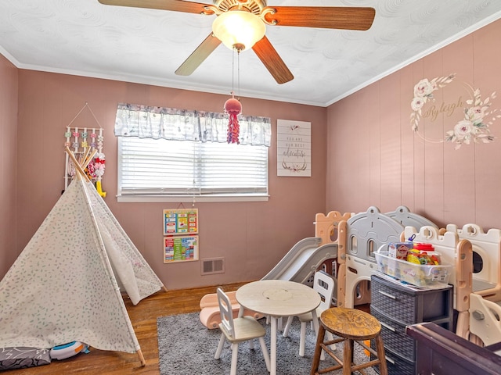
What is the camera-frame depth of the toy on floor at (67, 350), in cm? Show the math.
Opposite edges: (49, 355), (88, 346)
Physical size across the view: about 30.2 cm
Apparent size = sqrt((88 - 49)^2 + (355 - 346)^2) = 40 px
Focal length: about 260 px
Depth = focal length * physical size / apparent size = 260 * 30.2 / 40 = 196.3 cm
